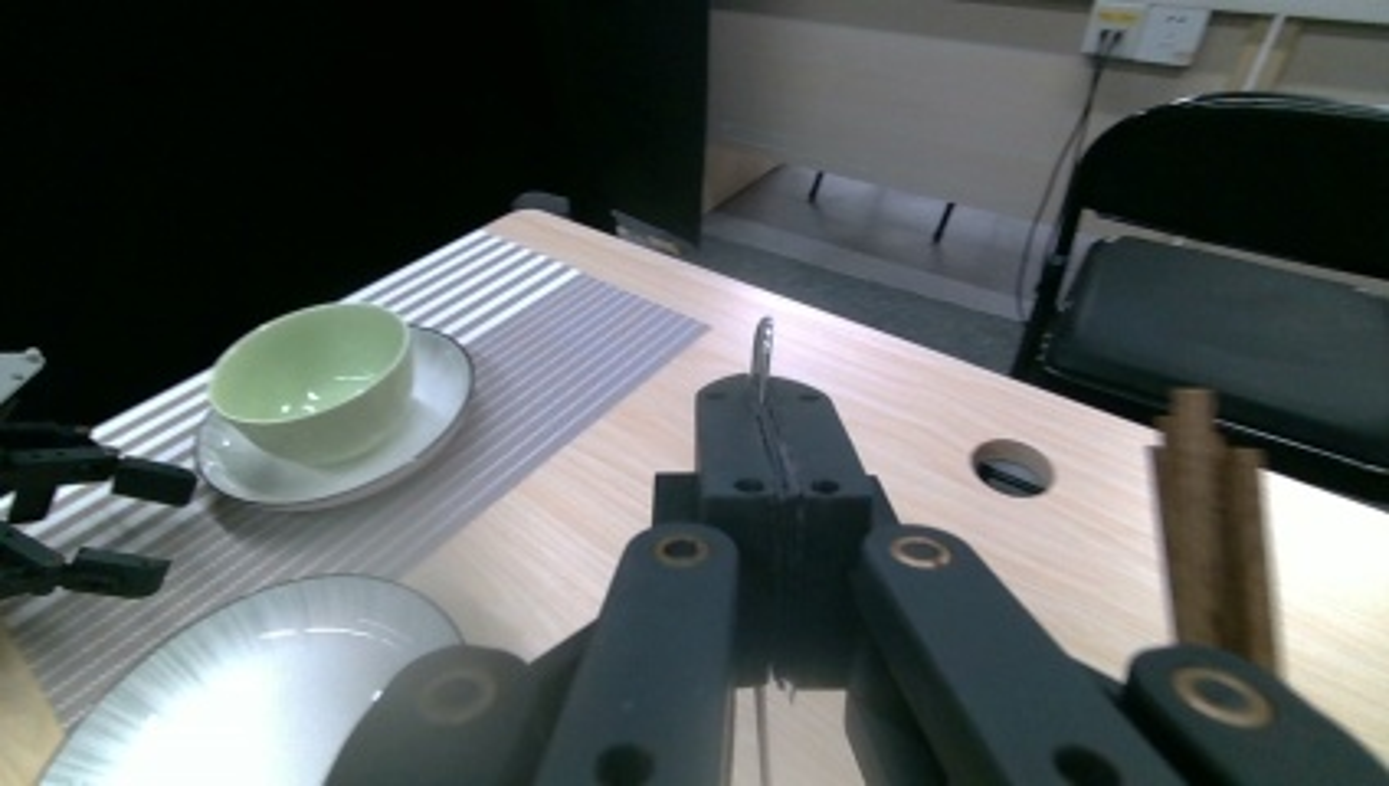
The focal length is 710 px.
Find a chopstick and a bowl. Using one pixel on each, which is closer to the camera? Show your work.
Chopstick: pixel (1207, 469), depth ≈ 16.6 cm
Bowl: pixel (309, 384), depth ≈ 49.7 cm
Depths: 16.6 < 49.7
Closer: chopstick
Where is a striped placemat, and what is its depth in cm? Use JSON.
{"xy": [565, 338], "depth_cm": 57.4}
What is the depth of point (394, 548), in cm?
42.2
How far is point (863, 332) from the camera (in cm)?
56.1
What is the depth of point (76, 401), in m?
1.265
